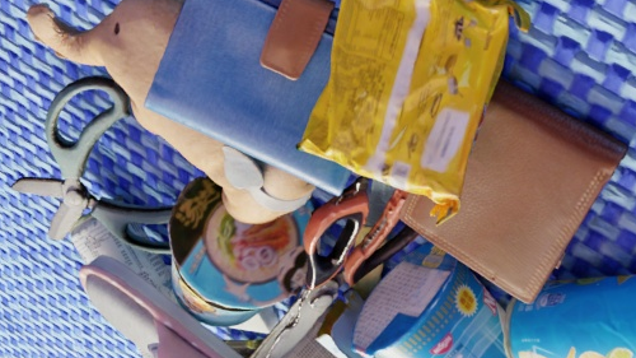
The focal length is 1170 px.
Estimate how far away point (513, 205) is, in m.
0.669
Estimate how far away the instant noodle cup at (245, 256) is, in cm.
88.0
